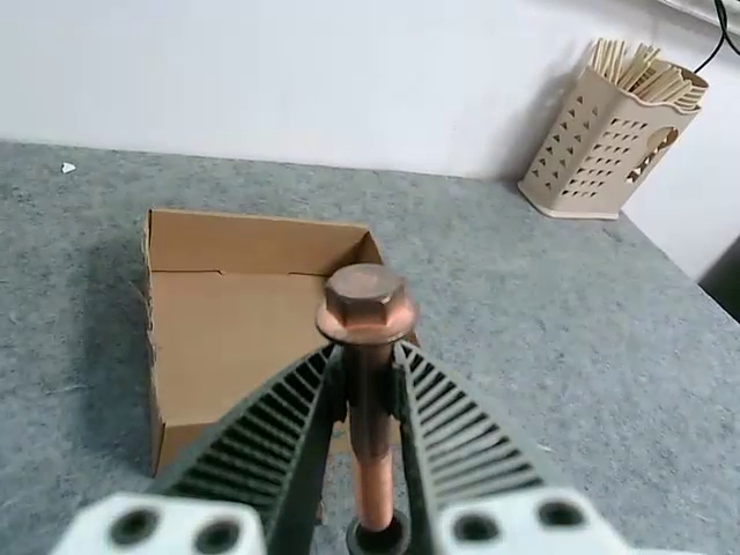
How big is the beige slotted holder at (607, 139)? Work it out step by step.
Real span ≈ 15.8 cm
Edge pixels: (564, 217), (637, 98)
Span in pixels = √((637 − 564)² + (217 − 98)²) = 140 px
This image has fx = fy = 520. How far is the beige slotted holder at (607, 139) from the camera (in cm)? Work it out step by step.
Depth = focal length × real span ÷ span in pixels = 520 × 15.8 ÷ 140 = 58.7 cm
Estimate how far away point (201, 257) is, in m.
0.359
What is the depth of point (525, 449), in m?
0.089
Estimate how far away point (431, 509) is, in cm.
7.7
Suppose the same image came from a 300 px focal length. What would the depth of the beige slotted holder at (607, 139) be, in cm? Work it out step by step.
Depth = focal length × real span ÷ span in pixels = 300 × 15.8 ÷ 140 = 33.9 cm
